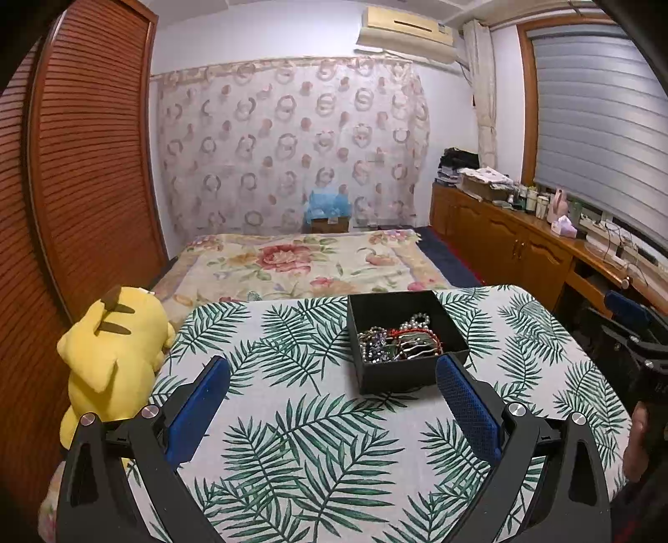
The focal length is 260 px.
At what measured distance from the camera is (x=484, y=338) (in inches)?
13.61

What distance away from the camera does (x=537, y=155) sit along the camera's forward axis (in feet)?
4.289

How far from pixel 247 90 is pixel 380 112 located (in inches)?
42.87

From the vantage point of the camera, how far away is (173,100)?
4.540 feet

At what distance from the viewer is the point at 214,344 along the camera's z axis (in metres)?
0.340

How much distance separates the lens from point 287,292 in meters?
0.968

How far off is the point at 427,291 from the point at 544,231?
4.182 feet

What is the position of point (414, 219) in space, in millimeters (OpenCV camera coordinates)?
(742, -600, 2236)

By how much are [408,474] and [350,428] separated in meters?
0.080

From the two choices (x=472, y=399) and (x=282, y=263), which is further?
(x=282, y=263)

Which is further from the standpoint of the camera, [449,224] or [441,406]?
[449,224]

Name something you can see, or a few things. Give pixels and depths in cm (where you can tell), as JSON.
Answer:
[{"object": "leaf-print tablecloth", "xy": [334, 438], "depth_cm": 22.9}, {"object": "wardrobe", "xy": [84, 176]}, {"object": "black box", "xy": [400, 338], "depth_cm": 30.5}]

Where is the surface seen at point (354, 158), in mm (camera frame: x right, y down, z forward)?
(170, -1038, 1950)

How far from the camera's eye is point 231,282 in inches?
40.17

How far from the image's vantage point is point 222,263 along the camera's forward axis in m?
1.143

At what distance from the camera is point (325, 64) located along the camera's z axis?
4.890ft

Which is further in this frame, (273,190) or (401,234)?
(273,190)

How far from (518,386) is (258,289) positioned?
3.007 ft
